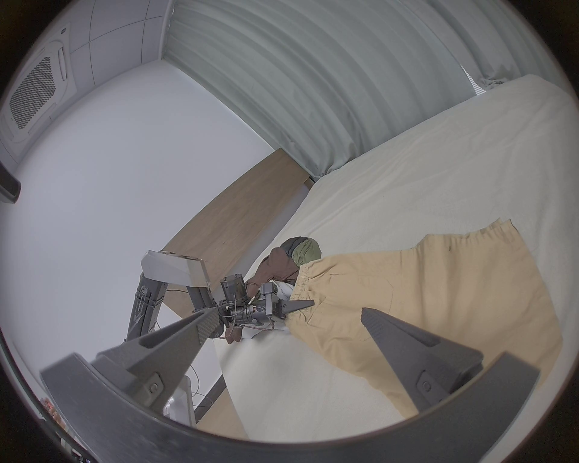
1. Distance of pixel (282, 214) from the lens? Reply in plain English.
Its depth is about 122.1 cm.
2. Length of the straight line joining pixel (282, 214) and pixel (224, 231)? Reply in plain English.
Approximately 46.4 cm.
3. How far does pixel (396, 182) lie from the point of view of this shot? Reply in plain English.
Somewhere near 46.3 cm.
